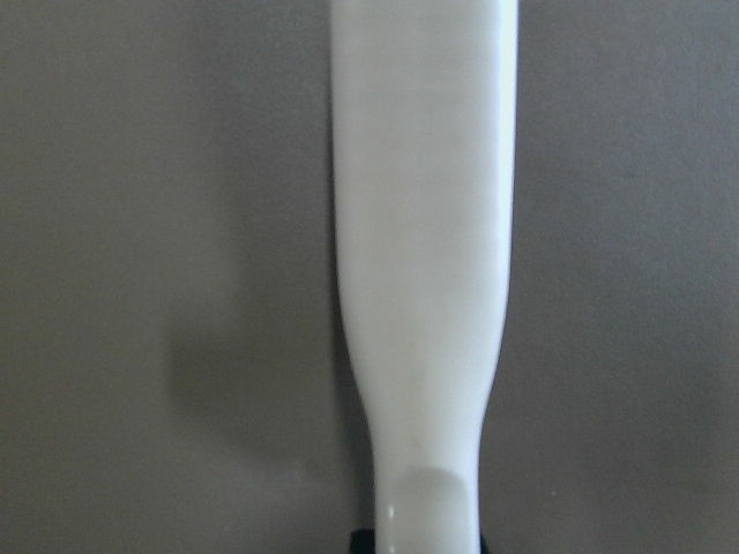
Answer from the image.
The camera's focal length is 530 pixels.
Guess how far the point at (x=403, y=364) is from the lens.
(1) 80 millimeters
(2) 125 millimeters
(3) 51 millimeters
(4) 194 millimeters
(2)
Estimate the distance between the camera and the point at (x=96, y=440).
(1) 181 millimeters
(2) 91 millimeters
(1)
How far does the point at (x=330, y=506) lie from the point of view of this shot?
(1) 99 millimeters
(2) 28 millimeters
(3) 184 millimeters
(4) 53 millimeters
(3)
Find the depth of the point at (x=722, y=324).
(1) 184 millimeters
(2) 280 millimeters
(1)
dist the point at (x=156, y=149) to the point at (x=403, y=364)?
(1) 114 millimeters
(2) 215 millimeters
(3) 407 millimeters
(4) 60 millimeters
(1)
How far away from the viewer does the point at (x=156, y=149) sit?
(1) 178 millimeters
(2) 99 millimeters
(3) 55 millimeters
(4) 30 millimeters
(1)
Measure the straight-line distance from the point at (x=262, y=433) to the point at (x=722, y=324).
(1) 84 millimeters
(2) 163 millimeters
(2)
